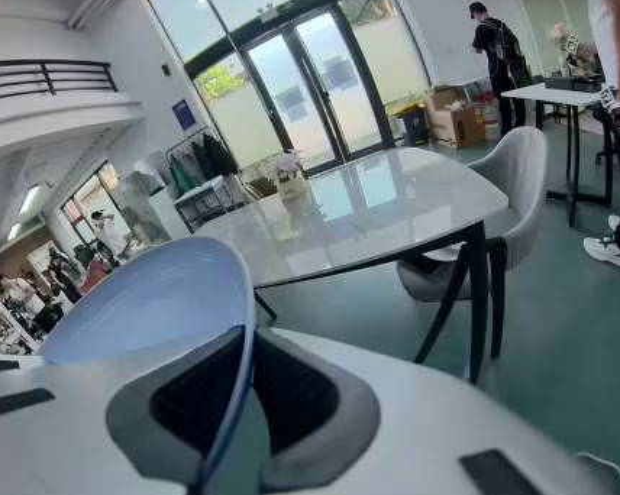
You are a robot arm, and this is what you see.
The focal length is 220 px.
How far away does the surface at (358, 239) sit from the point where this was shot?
500 mm
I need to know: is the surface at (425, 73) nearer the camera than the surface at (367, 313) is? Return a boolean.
False
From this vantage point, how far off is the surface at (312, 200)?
803 mm
